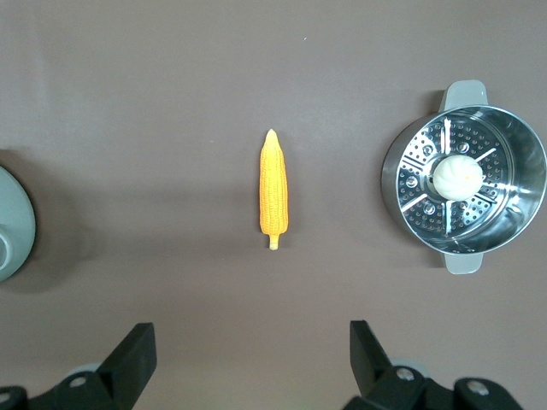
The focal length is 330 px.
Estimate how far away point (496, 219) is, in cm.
58.3
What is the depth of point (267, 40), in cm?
55.4
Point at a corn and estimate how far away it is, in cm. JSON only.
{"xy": [274, 194], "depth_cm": 54.5}
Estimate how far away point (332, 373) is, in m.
0.651
